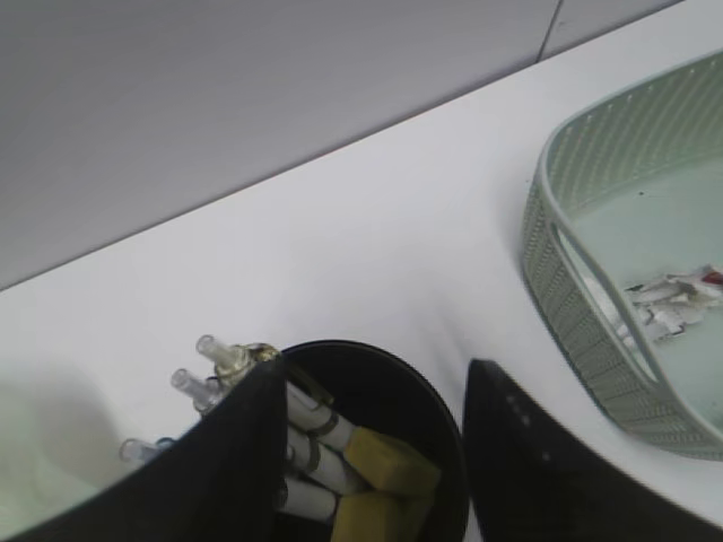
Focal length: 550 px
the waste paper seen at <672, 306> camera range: 0.281 meters
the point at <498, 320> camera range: 0.291 meters
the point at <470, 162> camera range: 0.330 meters
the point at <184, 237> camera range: 0.311 meters
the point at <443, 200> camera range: 0.320 meters
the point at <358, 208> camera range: 0.319 meters
